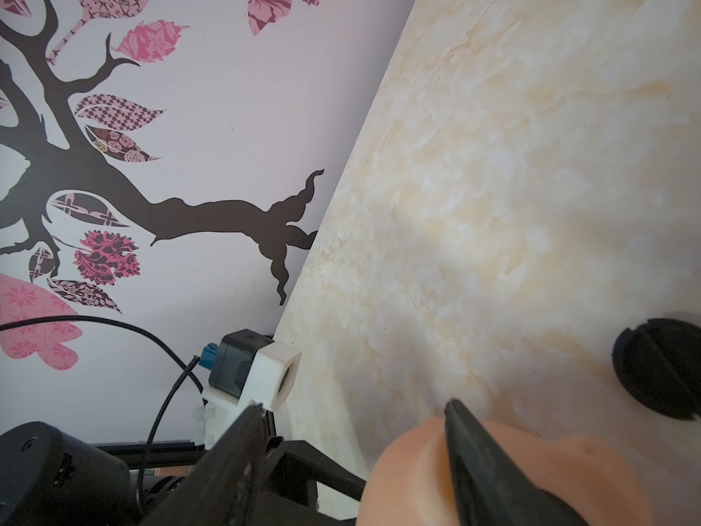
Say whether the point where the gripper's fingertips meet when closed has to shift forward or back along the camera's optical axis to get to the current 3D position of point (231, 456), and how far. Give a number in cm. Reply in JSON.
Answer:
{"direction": "back", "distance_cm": 2.3}

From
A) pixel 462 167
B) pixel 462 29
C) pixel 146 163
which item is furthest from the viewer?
pixel 146 163

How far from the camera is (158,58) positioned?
35.2cm

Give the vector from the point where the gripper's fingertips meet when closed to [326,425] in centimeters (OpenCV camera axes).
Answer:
(-2.8, 11.7, 23.0)

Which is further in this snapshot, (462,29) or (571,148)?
(462,29)

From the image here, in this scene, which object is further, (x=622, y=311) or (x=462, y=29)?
(x=462, y=29)

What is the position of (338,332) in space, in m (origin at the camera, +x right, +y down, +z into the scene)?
(-0.014, 0.074, 0.347)

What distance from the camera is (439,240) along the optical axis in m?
0.243

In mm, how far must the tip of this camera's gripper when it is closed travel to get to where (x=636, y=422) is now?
125

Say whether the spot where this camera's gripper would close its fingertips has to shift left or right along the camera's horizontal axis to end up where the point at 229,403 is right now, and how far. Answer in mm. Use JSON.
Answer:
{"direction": "left", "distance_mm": 72}

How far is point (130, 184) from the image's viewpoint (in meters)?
0.401

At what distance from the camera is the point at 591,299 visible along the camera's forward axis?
0.148 metres

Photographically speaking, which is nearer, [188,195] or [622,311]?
[622,311]

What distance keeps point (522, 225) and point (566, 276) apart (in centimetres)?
4.1

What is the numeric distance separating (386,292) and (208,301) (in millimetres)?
365

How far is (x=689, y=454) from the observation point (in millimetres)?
113

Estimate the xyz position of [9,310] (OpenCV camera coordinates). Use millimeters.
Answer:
(-479, 62, 419)

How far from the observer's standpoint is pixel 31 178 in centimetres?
36.2

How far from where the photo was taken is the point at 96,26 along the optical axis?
32.3cm

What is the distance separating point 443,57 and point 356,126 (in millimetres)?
195

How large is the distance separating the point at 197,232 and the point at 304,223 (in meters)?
0.168

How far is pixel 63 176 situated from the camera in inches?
14.64

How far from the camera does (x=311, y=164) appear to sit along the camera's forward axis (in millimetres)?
473

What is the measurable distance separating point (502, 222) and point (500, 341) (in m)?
0.073

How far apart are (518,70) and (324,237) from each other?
0.976ft

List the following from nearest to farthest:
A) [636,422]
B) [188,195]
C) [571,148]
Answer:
[636,422] < [571,148] < [188,195]

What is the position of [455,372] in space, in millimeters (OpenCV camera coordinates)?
(73, 70, 204)
